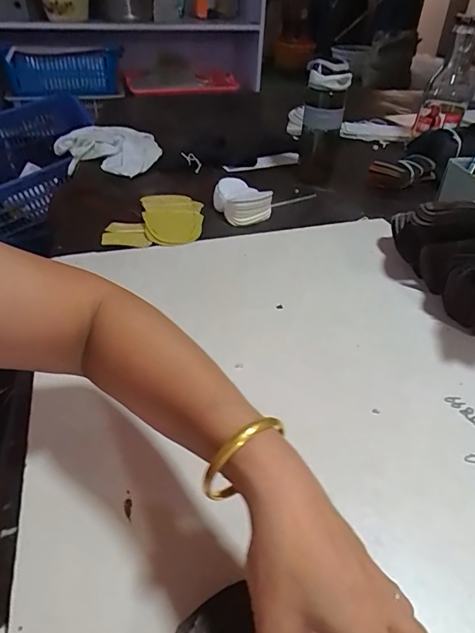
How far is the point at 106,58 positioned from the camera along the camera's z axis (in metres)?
1.95

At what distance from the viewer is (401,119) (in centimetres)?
133.9

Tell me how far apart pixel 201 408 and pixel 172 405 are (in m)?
0.02

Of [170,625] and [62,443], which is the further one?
[62,443]

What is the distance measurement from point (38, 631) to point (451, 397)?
1.398 feet

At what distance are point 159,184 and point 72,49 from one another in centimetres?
147.6

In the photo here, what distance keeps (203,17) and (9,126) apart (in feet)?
3.41

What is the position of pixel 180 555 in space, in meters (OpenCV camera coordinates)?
(-0.044, 0.186, 0.337)

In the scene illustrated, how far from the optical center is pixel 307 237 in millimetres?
740

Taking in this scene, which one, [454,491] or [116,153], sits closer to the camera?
[454,491]

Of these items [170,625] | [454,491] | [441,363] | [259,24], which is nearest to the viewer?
[170,625]

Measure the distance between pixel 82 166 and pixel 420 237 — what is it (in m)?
0.74

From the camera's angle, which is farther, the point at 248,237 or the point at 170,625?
the point at 248,237

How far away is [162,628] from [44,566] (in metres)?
0.10

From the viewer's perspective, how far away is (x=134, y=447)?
412 mm

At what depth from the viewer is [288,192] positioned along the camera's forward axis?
2.964 ft

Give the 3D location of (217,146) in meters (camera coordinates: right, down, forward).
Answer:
(-0.050, -0.417, 1.068)

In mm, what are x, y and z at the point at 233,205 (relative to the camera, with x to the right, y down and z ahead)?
(-6, -194, 754)

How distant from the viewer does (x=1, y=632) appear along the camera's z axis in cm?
30.0

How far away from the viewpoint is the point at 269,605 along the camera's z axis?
22.9 centimetres

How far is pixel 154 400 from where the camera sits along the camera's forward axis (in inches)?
11.78

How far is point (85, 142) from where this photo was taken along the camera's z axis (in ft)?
3.37

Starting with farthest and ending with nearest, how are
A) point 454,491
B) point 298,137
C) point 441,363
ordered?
point 298,137, point 441,363, point 454,491
